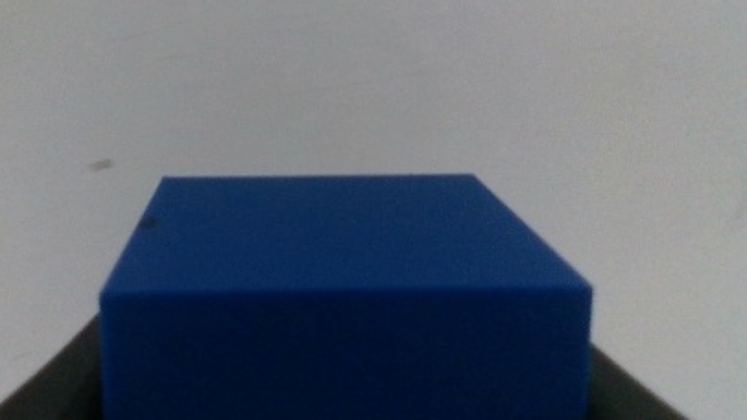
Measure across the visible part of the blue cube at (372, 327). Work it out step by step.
Actual size: about 5.2 cm
Endpoints: (102, 327), (589, 327)
Size in pixels = 589 - 102 = 487 px
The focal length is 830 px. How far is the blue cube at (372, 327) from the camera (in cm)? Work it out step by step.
Depth = focal length * actual size / size in pixels = 830 * 5.2 / 487 = 8.9 cm
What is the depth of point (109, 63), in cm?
26.7
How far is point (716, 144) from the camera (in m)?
0.277
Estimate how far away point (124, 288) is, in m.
0.088
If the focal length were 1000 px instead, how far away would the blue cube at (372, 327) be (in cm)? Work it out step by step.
Depth = focal length * actual size / size in pixels = 1000 * 5.2 / 487 = 10.7 cm
